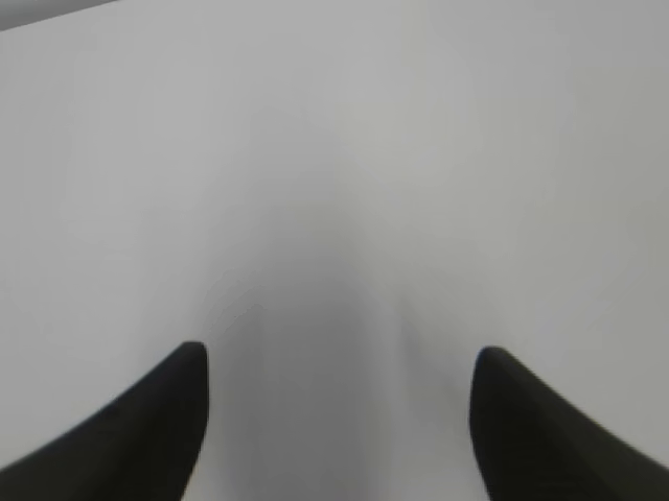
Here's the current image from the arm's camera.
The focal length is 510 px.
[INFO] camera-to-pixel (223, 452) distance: 23.0 centimeters
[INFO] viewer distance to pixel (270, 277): 26.7 centimeters
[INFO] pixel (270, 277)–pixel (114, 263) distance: 9.0 centimeters
